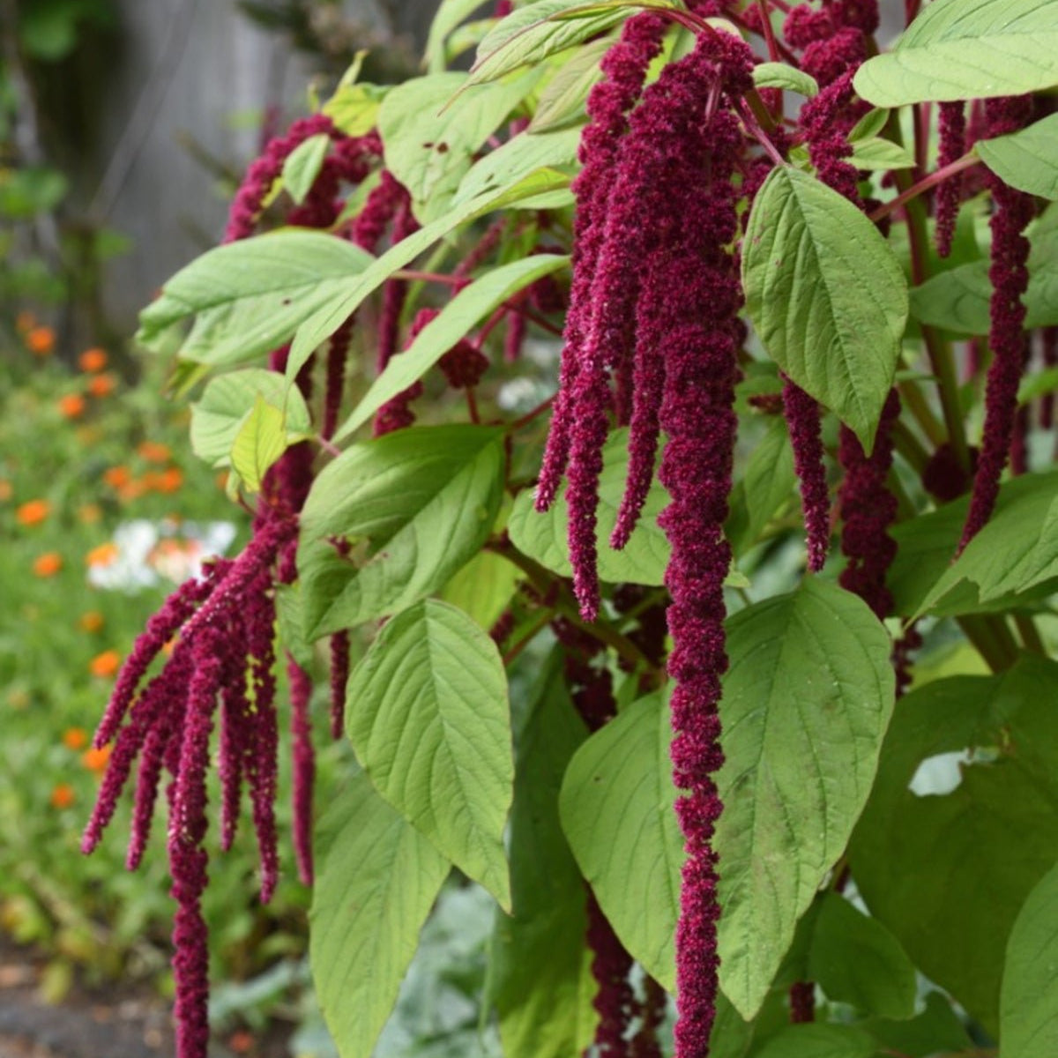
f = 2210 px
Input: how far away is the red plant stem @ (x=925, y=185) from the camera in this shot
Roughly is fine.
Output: ~83 centimeters
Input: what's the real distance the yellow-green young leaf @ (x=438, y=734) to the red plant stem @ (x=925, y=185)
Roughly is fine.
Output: ~28 centimeters
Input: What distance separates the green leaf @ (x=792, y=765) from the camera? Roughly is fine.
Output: ~79 centimeters
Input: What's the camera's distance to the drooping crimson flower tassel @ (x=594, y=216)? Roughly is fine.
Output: ~75 centimeters
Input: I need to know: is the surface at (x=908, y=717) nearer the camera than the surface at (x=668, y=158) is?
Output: no
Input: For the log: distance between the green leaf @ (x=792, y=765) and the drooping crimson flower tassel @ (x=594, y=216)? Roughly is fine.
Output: ~21 centimeters
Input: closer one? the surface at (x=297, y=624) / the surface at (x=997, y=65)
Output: the surface at (x=997, y=65)
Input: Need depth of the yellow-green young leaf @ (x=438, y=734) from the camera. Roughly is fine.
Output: ~85 centimeters
